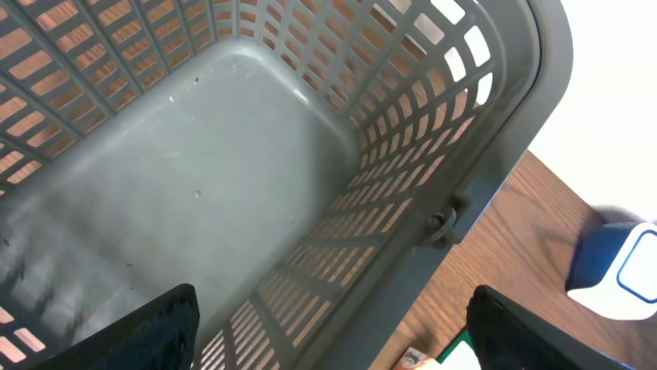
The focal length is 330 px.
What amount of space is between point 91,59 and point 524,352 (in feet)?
1.158

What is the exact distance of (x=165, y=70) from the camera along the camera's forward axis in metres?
0.355

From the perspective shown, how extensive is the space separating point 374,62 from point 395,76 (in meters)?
0.026

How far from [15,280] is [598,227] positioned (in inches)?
29.12

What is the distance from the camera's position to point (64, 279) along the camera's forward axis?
30.5cm

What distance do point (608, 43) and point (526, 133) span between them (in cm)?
31.8

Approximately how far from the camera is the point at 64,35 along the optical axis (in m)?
0.241

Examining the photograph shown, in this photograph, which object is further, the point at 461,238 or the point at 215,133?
the point at 215,133

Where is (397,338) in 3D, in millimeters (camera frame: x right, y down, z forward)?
(81, 187, 407)

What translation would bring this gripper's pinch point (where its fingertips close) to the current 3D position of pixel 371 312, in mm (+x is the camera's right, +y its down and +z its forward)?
(15, 13, 27)

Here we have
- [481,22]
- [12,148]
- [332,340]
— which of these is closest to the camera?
[332,340]

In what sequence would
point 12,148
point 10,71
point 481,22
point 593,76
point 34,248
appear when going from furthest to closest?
1. point 593,76
2. point 34,248
3. point 12,148
4. point 10,71
5. point 481,22

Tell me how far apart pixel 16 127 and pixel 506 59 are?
363 millimetres

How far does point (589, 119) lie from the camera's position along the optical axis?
0.430 metres

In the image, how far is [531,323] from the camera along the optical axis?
7.0 centimetres

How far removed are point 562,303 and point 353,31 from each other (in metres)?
0.472

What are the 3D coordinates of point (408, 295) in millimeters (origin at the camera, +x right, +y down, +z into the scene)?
(29, 42, 126)

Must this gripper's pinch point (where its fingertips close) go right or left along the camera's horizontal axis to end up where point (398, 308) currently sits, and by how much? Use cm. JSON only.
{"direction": "right", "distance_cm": 2.6}

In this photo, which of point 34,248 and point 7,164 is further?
point 34,248

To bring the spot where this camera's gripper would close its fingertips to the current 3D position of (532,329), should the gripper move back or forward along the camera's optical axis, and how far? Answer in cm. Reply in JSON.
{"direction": "back", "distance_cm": 2.7}

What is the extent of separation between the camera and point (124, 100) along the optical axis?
335mm

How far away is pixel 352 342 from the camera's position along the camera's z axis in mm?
118

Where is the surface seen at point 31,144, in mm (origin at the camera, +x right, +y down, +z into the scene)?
(-257, -36, 283)

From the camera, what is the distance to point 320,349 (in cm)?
12.2

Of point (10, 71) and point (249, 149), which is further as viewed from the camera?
point (249, 149)

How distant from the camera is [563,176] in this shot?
523 millimetres

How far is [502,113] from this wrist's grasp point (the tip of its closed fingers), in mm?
131
